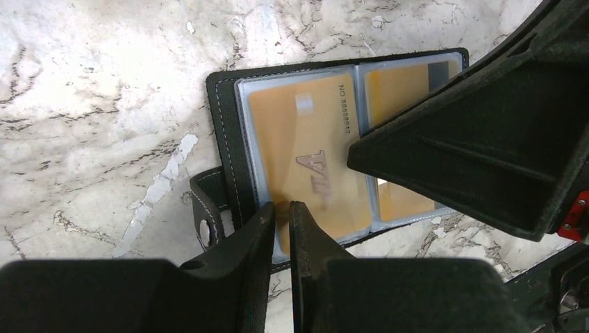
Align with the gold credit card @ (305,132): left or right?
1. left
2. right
2. right
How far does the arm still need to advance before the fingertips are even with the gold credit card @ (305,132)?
0.028 meters
